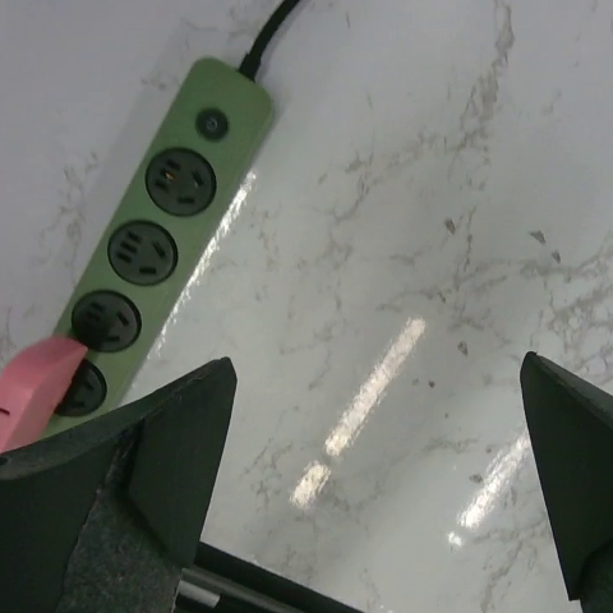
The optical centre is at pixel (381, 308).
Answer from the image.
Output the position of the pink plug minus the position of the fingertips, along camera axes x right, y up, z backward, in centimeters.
(-16.2, -1.9, -8.2)

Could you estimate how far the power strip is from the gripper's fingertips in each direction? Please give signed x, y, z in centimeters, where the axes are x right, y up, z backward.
(-10.3, 8.9, -12.0)

